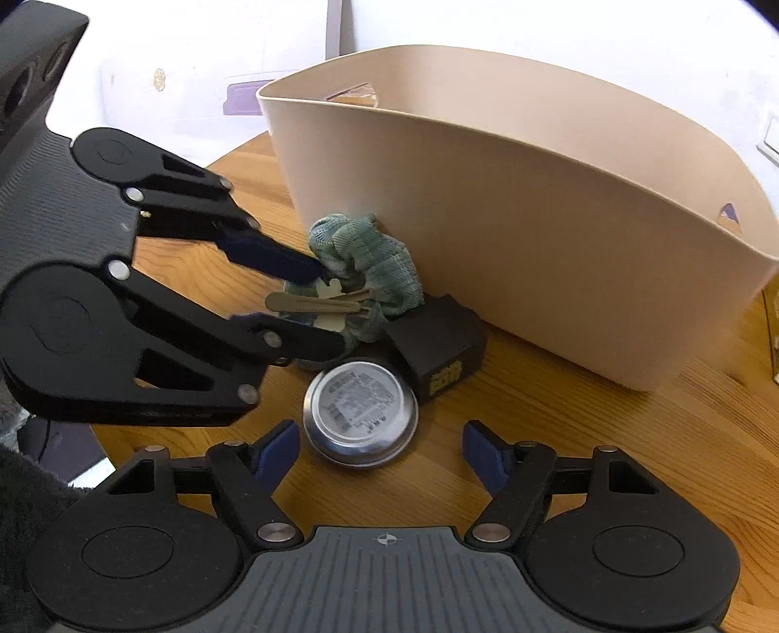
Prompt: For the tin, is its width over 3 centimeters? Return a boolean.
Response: true

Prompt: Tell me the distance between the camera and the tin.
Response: about 15.9 centimeters

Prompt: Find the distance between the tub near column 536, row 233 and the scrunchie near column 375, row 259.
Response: about 7.4 centimeters

